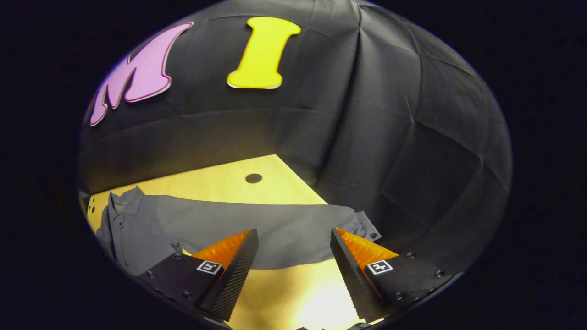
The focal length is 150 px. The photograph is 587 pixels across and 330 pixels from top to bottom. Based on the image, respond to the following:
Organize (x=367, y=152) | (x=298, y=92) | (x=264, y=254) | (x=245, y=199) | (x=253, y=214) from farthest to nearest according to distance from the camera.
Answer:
(x=367, y=152)
(x=298, y=92)
(x=245, y=199)
(x=253, y=214)
(x=264, y=254)

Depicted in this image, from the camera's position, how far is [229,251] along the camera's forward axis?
8.7cm

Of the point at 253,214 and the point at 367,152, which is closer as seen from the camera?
the point at 253,214

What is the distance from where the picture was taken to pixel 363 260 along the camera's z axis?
0.239 feet

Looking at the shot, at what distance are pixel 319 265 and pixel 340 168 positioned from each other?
497 millimetres

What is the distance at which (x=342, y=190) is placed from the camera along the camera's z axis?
68.9 cm

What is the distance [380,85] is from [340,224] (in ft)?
1.835

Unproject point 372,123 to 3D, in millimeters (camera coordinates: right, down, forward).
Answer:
(305, -199, 492)

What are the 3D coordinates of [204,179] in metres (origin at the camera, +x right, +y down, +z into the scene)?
(-0.318, 0.045, 0.446)

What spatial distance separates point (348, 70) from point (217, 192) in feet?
2.324

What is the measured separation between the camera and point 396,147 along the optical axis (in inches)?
21.21

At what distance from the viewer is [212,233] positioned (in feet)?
0.899

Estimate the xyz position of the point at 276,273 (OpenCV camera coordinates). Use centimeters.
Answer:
(-3.6, 23.2, 21.4)

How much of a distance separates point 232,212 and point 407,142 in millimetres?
755

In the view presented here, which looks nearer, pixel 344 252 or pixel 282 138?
pixel 344 252

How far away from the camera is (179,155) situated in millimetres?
393

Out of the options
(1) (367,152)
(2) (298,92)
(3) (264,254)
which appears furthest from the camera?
(1) (367,152)

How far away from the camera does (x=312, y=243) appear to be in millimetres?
302

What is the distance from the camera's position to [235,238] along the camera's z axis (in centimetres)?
11.2

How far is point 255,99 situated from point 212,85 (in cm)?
15.6

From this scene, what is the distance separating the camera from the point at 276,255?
0.253 m

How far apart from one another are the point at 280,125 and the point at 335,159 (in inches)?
11.86

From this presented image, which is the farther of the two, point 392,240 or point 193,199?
point 392,240
